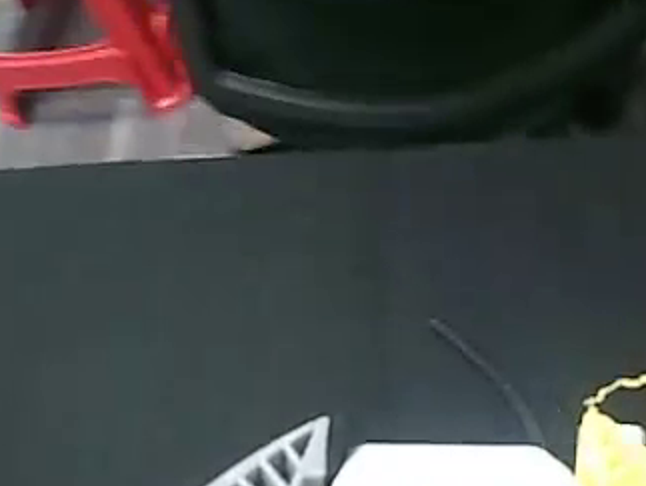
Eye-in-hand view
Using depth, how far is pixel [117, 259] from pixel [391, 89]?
approximately 12.3 in
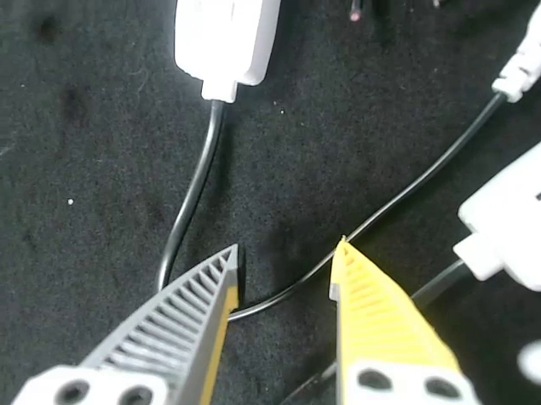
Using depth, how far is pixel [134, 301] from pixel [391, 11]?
approximately 5.6 in
